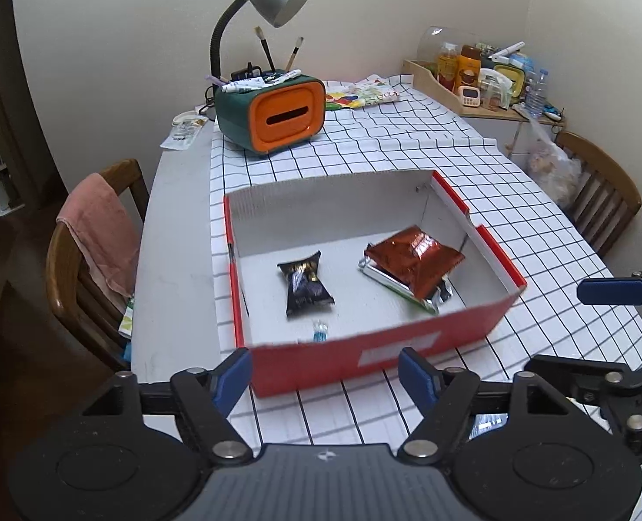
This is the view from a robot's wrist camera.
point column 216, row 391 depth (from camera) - 9.4 cm
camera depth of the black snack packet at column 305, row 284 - 37.4 cm
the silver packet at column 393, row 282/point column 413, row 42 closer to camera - The silver packet at column 393, row 282
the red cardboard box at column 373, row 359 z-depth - 29.3 cm
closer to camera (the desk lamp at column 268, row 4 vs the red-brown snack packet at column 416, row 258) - The red-brown snack packet
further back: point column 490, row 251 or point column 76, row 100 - Point column 76, row 100
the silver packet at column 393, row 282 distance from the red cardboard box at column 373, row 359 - 12.9 cm
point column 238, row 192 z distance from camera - 37.1 cm
